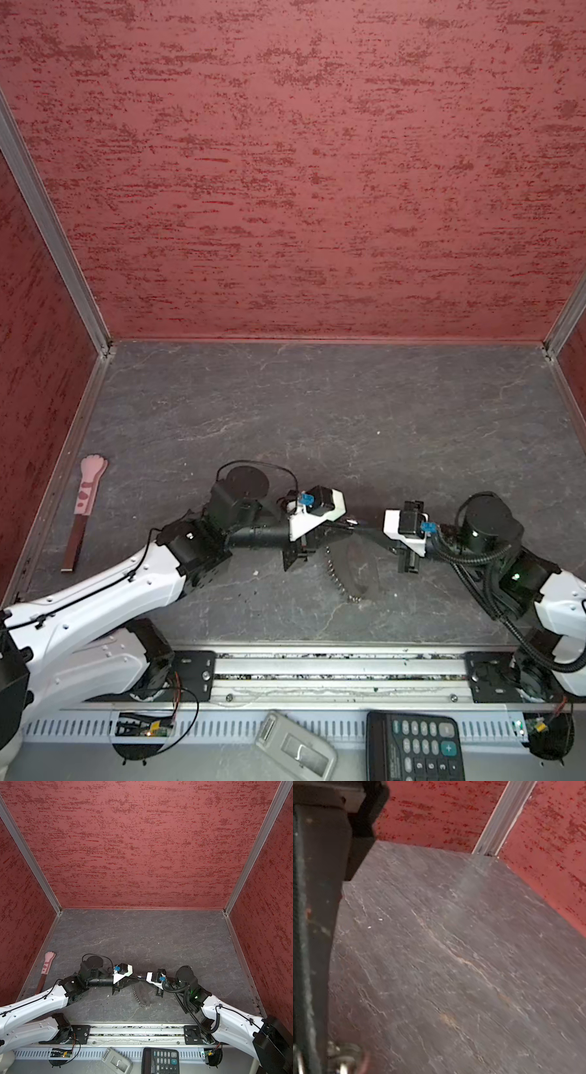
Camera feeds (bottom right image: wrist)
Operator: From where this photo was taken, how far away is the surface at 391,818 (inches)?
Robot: I'd say 31.1in.
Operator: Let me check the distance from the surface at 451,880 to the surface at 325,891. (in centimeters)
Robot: About 61.2cm, straight-line.
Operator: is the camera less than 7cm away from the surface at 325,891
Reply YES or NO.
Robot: NO
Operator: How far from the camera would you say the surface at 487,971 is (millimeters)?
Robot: Maybe 542mm.
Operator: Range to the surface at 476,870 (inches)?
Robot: I'd estimate 31.3in.
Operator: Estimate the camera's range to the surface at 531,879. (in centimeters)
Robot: About 86.9cm from the camera.
